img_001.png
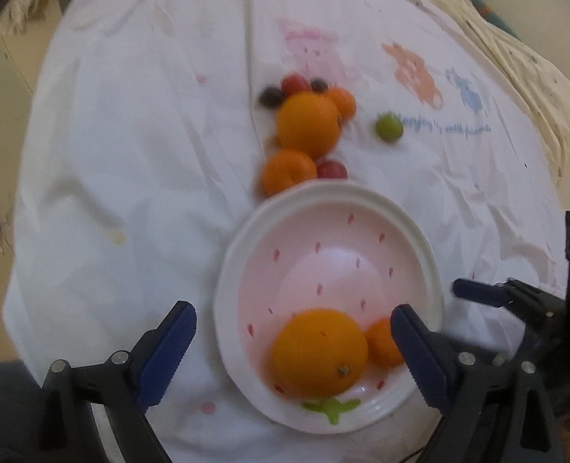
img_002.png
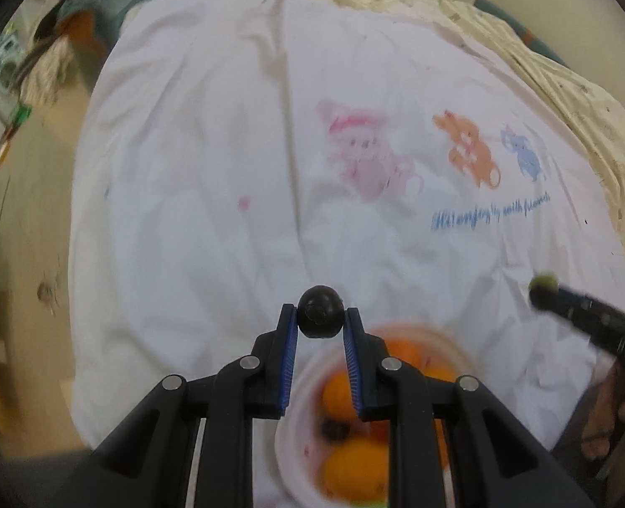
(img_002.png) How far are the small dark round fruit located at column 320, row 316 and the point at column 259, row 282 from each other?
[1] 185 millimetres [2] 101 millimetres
[2]
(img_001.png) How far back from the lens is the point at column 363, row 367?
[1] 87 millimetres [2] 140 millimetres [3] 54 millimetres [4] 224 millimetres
[2]
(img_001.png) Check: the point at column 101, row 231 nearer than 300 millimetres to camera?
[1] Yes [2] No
[1]
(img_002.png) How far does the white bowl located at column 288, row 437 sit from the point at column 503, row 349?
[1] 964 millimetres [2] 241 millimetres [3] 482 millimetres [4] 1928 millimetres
[2]
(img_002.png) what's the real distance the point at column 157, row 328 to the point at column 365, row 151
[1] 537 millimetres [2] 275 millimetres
[2]
